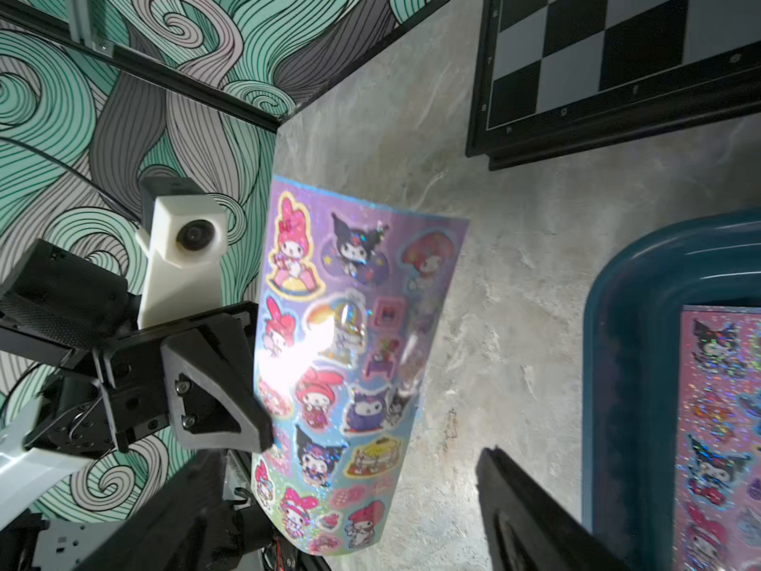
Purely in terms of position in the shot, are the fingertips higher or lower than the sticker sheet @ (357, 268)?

Lower.

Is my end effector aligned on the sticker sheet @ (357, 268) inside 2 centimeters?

No

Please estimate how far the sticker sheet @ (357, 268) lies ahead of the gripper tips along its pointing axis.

3.1 centimeters.

